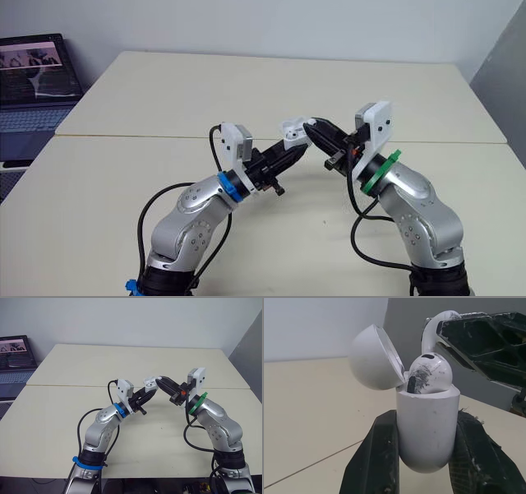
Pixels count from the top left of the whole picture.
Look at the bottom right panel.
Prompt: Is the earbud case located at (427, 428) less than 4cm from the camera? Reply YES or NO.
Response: NO.

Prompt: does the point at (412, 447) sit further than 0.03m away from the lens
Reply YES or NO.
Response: YES.

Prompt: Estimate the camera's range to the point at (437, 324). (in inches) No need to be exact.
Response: 3

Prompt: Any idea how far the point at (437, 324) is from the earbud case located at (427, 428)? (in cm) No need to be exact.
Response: 4

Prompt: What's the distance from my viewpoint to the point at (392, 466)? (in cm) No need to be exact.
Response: 6

